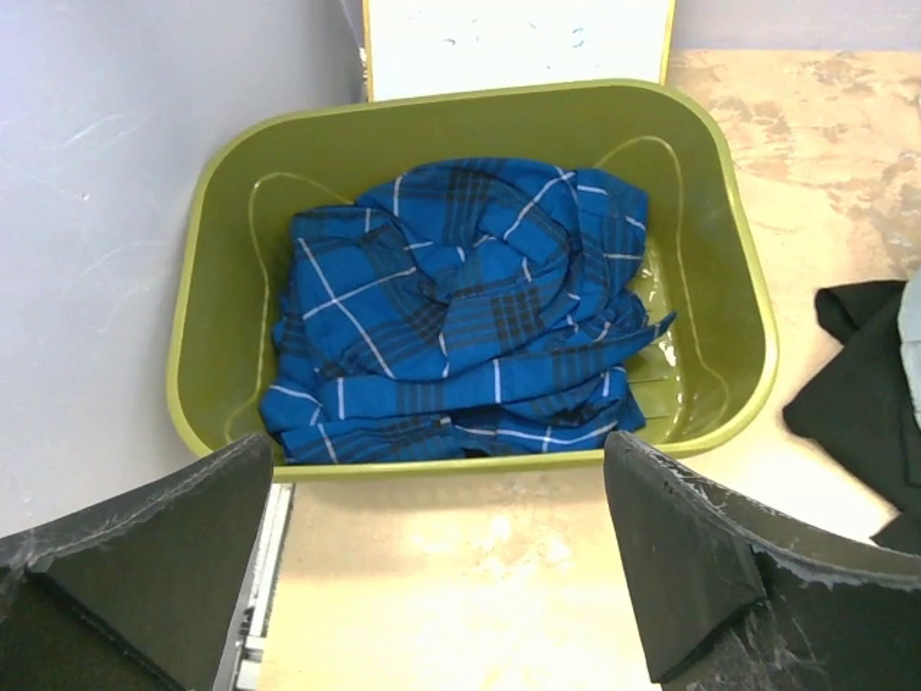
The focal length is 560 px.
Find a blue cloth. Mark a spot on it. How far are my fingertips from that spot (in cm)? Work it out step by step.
Where the fingertips would meet: pixel (436, 444), depth ≈ 14.8 cm
Blue cloth: pixel (462, 317), depth ≈ 44.5 cm
Forward = object depth - fingertip depth = 44.5 - 14.8 = 29.7 cm
Right of the fingertips ≈ 0.4 cm
Down from the fingertips ≈ -5.1 cm
Total distance = √(forward² + right² + down²) = √(29.7² + 0.4² + (-5.1)²) = 30.1 cm
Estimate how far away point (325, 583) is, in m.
0.461
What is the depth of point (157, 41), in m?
0.343
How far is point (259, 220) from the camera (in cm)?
45.4
